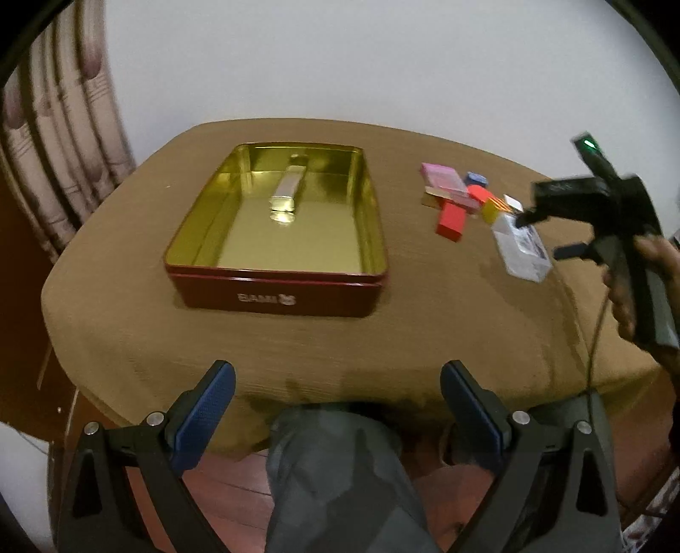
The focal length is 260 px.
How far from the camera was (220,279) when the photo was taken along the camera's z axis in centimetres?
15.3

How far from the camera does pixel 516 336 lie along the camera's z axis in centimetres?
18.9

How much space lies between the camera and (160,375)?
6.25 inches

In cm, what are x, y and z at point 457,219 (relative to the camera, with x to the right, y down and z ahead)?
(13.3, -7.6, 26.7)

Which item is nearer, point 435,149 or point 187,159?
point 187,159

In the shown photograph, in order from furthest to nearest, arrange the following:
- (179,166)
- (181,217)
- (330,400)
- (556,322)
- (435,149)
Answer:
(435,149)
(179,166)
(181,217)
(556,322)
(330,400)

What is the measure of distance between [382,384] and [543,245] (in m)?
0.300

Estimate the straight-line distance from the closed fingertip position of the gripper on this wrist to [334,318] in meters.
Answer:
0.060

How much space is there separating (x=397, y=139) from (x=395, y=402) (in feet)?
1.510

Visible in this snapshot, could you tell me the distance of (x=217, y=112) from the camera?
0.516m

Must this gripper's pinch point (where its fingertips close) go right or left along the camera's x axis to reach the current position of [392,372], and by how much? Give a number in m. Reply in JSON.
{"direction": "right", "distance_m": 0.037}

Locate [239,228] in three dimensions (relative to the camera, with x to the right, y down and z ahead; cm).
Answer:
(-10.0, -5.9, 24.7)

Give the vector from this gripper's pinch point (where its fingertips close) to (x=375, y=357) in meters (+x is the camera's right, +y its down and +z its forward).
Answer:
(0.026, 0.013, 0.044)

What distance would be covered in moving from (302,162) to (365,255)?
16.7 centimetres

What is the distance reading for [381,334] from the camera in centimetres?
18.5

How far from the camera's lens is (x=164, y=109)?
0.490 m

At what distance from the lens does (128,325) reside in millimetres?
169

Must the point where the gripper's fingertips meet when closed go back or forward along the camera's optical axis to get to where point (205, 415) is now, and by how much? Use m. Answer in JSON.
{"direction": "back", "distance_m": 0.056}

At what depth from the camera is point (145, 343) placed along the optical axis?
162mm

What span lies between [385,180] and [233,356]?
0.278 m

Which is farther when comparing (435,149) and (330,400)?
(435,149)

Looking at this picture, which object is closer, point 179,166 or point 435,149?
point 179,166

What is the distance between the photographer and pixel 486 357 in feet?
0.582

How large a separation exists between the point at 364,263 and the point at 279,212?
4.34 inches

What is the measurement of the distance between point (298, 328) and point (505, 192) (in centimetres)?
40.0

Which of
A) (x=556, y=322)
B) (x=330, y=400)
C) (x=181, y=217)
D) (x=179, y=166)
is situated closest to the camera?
(x=330, y=400)

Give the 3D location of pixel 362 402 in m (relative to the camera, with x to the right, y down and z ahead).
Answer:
(0.016, 0.076, 0.161)
